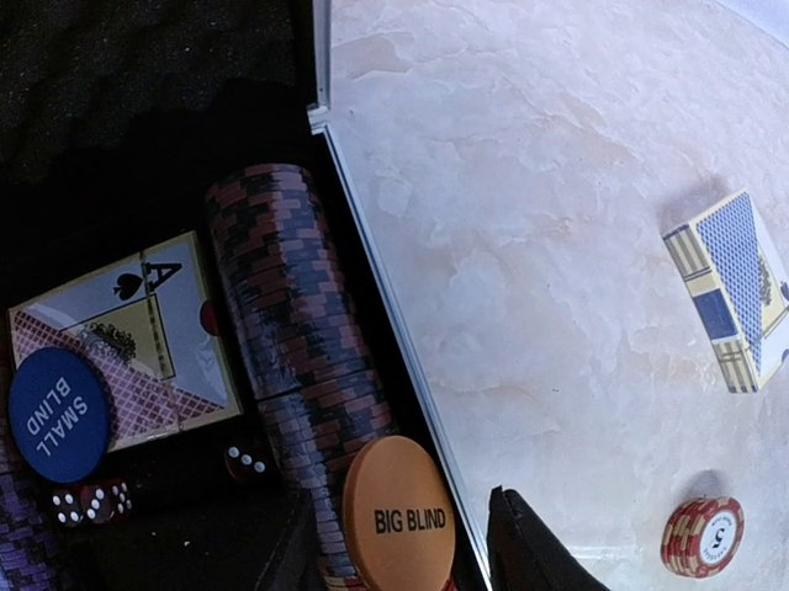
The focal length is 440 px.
- How far left or right should I steer the arm to line up with the blue disc located at <58, 409>? No need to be exact. Reply in plain English.
- 118 mm to the left, more or less.
- In gripper terms, how much left/right and up/down until the tool tip points at the tan disc located at <398, 517>? No need to be exact. Reply in plain English.
- Translate 0 mm to the left and 9 mm down.
- The blue disc located at <58, 409> — how far ahead of the fingertips along the approach axis? No need to be exact. Reply in plain English.
- 25 mm along the approach axis.
